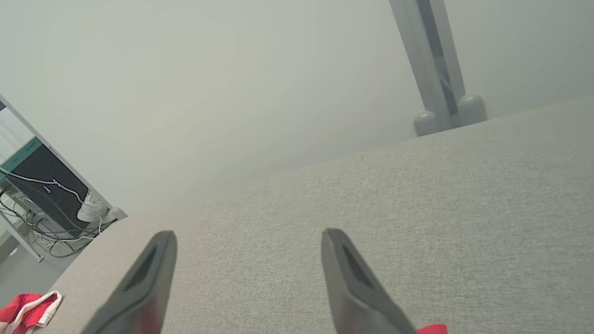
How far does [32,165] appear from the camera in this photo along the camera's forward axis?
4.528 feet

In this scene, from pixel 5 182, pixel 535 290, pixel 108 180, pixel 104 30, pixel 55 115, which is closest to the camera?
pixel 535 290

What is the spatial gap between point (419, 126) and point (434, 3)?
19.5cm

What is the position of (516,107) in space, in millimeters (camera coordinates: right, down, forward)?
(348, -93, 638)

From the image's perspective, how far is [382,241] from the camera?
29.4cm

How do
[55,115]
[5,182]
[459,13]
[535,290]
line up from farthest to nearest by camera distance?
[5,182] → [55,115] → [459,13] → [535,290]

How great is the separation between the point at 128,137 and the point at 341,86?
0.534 m

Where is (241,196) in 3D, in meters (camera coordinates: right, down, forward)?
(-0.075, 0.039, 0.481)

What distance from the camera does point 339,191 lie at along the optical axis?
383mm

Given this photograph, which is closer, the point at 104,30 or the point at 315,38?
the point at 315,38

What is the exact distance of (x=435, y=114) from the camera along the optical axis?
26.36 inches

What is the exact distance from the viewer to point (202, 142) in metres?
0.822

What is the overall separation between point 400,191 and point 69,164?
0.988 m

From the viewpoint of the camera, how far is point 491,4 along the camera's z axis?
0.564 m

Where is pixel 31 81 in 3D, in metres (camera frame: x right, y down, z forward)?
(-0.649, -0.214, 0.827)

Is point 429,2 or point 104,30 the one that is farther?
point 104,30

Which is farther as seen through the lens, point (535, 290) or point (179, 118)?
point (179, 118)

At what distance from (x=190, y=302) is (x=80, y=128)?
0.753 meters

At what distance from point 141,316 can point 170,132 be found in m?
0.805

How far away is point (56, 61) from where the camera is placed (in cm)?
77.5

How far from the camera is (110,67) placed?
2.475 feet

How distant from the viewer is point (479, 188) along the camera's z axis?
0.984 feet

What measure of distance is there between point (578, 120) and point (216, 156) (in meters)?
0.660
